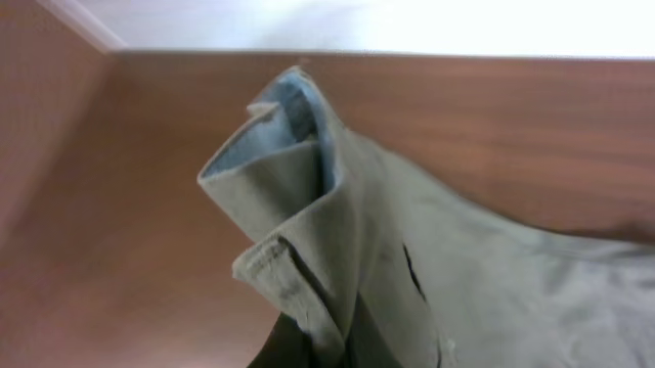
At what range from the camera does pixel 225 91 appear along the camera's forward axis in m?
0.524

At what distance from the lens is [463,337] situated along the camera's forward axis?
28.4 cm

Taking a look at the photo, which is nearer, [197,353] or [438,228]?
[438,228]

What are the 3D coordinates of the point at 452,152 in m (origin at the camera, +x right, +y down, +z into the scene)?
(0.137, -0.032, 0.355)

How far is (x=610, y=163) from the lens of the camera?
11.75 inches

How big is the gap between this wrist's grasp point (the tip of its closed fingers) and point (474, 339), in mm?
246

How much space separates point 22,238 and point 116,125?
249 mm

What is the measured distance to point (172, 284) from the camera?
41.7cm

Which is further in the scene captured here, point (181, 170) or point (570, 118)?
point (181, 170)

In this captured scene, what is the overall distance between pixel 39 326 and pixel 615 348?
0.669 meters

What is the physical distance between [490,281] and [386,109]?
0.221m

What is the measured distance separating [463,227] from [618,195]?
0.131 m

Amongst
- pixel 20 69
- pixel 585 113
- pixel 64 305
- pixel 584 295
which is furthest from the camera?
pixel 20 69

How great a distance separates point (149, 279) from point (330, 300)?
0.437 meters

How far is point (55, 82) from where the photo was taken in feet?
2.099

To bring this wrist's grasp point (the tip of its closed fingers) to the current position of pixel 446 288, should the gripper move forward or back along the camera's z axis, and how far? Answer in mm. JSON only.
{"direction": "forward", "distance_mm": 209}

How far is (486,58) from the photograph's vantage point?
0.382m

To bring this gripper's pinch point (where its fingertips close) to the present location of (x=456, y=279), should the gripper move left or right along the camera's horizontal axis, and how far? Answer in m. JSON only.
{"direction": "right", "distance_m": 0.122}

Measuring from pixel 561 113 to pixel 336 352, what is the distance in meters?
0.368

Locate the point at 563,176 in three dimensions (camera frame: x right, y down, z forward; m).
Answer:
(0.224, -0.006, 0.308)

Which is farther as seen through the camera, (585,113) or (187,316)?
(187,316)

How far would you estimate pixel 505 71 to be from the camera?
368 millimetres

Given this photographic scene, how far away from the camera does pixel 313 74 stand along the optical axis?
1.542ft

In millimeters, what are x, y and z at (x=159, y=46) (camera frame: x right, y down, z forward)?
(-306, -253, 611)

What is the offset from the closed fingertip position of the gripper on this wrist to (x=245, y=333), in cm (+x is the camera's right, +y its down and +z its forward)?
(-8.6, 12.9, 26.4)

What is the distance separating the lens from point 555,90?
34.1 cm

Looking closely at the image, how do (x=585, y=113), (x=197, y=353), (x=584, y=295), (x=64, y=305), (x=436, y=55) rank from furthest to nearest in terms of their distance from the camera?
(x=64, y=305) > (x=436, y=55) > (x=197, y=353) > (x=585, y=113) > (x=584, y=295)
